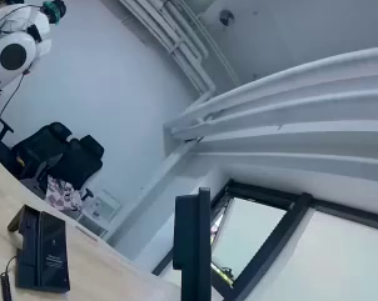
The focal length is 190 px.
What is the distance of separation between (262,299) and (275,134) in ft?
4.03

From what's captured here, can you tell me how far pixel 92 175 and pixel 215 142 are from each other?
166.1cm

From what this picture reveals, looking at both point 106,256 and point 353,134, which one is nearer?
point 106,256

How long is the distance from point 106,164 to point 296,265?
2526mm

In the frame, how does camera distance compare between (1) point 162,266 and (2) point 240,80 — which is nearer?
(1) point 162,266

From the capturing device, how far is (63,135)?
2.15 meters

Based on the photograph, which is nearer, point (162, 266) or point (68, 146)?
point (162, 266)

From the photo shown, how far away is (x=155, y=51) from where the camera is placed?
118.68 inches

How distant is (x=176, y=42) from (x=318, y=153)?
7.499 ft

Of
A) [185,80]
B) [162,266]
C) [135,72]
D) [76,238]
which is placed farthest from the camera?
[185,80]

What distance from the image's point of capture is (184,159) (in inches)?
104.25

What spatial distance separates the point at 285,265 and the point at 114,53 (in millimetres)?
3258

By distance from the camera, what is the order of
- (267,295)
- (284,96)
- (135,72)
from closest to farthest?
(267,295) → (284,96) → (135,72)

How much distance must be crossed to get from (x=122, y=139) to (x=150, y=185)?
845mm

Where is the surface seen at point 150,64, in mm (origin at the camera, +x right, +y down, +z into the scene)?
(-575, -1338, 2968)

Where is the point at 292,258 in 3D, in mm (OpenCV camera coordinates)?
(693, 672, 1001)

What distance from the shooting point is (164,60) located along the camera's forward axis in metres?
3.07

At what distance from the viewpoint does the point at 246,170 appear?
1.69m

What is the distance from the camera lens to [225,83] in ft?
9.93

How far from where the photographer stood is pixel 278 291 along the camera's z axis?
879 millimetres

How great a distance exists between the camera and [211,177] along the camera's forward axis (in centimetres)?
198.1

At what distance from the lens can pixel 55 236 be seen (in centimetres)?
37.4

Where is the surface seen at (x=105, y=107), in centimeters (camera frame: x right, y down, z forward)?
(-113.5, -62.5, 263.2)
